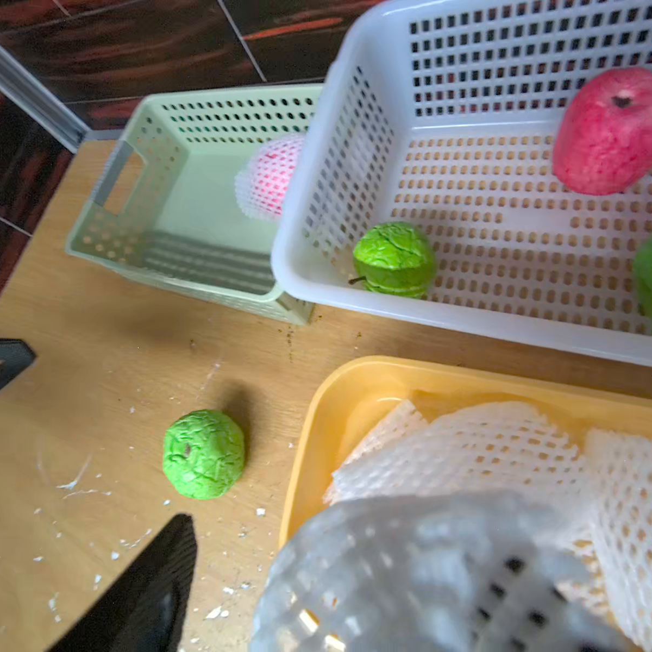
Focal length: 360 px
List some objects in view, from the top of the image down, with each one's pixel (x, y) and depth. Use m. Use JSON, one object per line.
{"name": "white foam net", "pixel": [261, 187], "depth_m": 0.360}
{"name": "green plastic basket", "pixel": [182, 228], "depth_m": 0.468}
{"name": "large green fruit", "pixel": [394, 258], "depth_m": 0.272}
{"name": "small green fruit", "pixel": [204, 455], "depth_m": 0.293}

